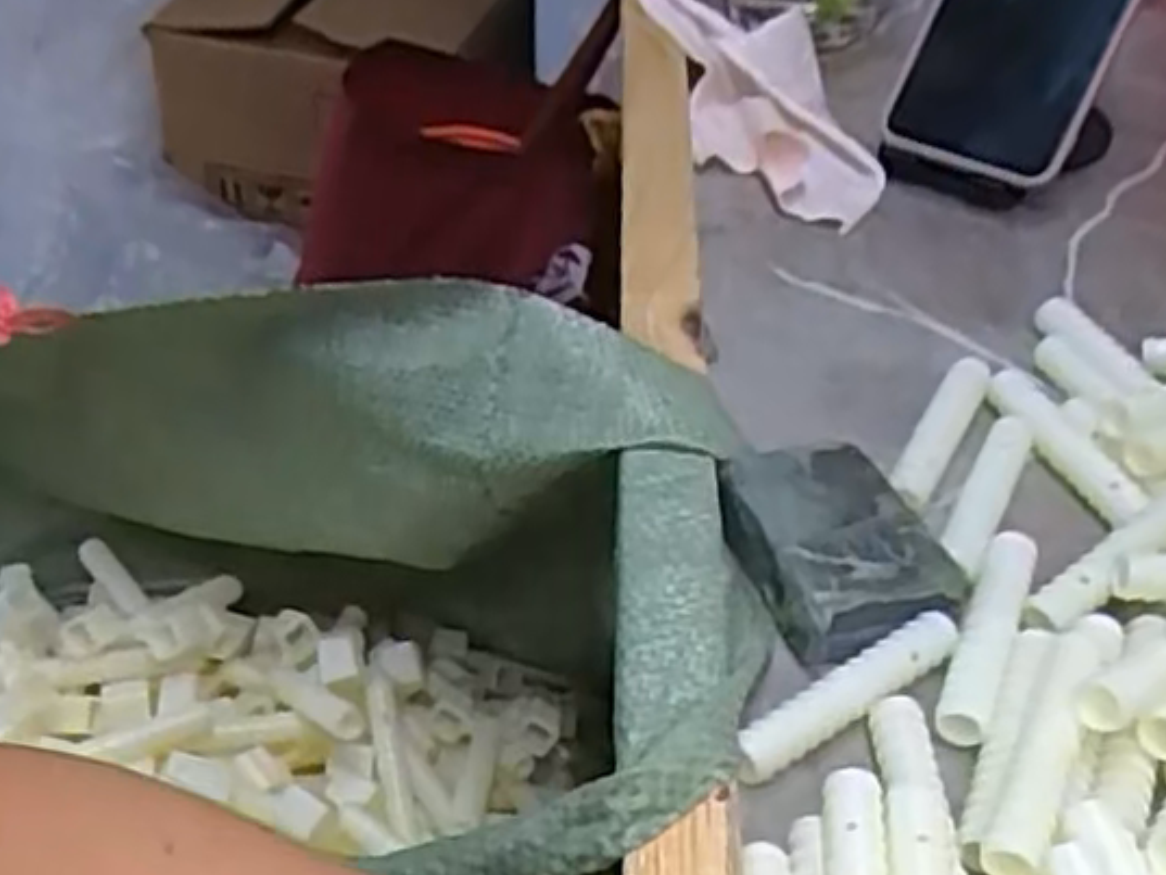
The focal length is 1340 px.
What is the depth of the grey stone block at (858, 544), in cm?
40.8
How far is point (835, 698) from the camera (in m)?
0.36
